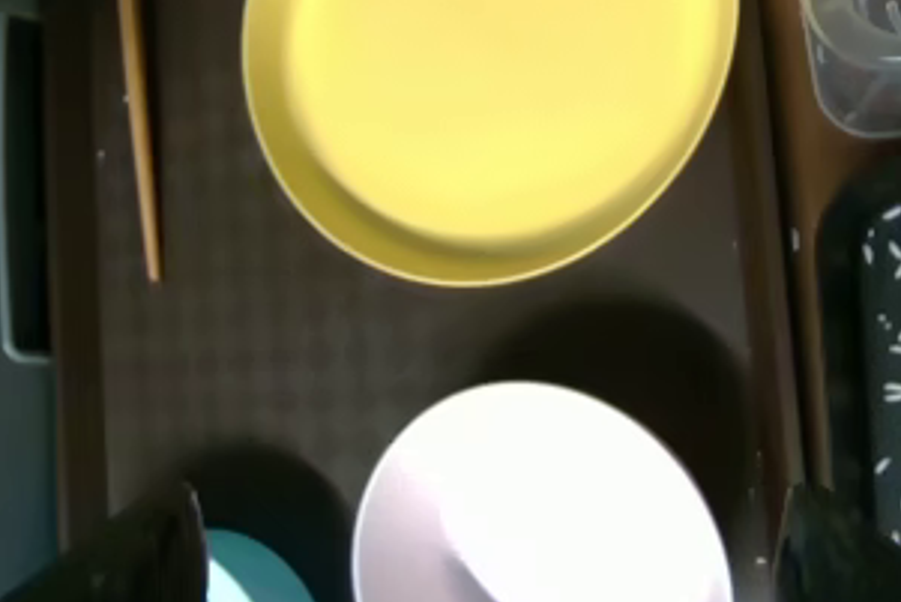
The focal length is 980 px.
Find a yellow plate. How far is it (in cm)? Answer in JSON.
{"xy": [492, 19], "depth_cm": 35.2}
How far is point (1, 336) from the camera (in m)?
0.395
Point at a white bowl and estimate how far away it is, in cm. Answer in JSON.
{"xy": [543, 591], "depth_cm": 32.8}
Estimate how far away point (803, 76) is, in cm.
30.8
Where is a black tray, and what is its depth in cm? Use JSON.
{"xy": [252, 369], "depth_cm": 38.7}
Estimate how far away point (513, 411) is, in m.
0.309
